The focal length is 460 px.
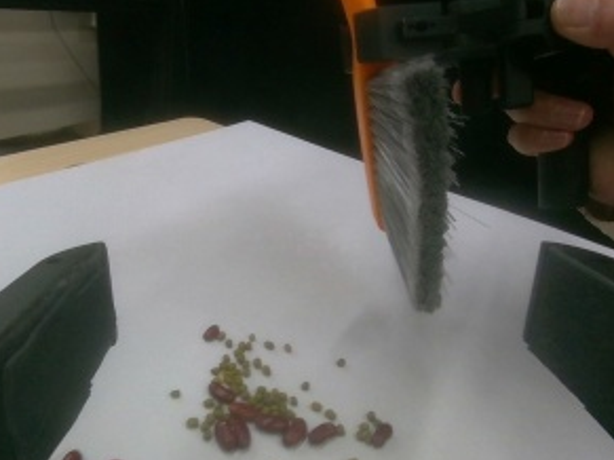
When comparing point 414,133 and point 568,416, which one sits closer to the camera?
point 414,133

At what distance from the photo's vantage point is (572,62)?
0.225 meters

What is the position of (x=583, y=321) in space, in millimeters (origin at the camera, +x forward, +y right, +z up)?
(82, 47, -16)

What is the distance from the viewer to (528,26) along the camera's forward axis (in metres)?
0.200

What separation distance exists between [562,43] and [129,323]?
26.0cm

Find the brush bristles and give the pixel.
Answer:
[416,180]

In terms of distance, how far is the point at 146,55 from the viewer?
1.391 metres

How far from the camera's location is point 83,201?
36.7cm

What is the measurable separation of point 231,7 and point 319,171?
0.875 m

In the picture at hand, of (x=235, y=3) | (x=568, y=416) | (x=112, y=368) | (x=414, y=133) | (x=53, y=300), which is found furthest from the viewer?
(x=235, y=3)

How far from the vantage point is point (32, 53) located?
1.345 metres

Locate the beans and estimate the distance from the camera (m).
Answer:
(269,408), 0.227 m

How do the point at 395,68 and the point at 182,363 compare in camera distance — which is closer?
the point at 395,68

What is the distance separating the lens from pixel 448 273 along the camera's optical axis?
15.01 inches

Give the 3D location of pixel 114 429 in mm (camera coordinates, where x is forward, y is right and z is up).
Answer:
(201, -88, -91)

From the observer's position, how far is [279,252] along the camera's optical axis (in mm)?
360

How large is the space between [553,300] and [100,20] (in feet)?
5.108

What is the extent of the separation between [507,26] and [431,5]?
0.033 metres

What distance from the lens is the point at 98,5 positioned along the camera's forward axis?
1176 millimetres
